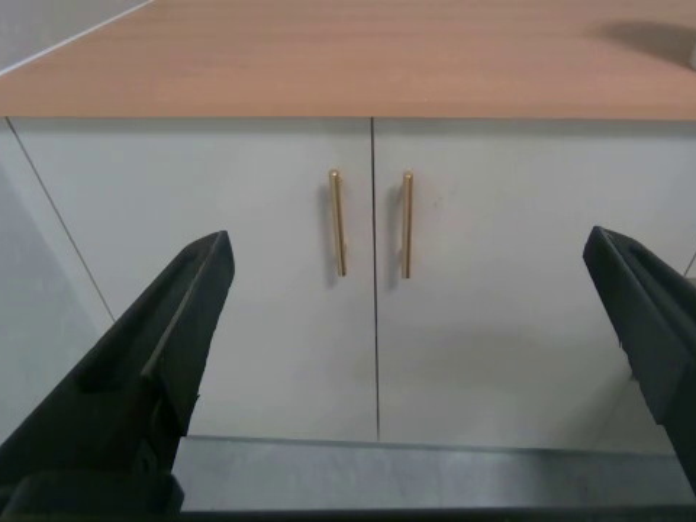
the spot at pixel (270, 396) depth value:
0.862 meters
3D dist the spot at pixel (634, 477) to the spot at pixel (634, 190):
0.715 meters
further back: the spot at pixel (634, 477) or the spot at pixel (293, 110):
the spot at pixel (634, 477)
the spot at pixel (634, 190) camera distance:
0.528 meters
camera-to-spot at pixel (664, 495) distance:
0.899 meters
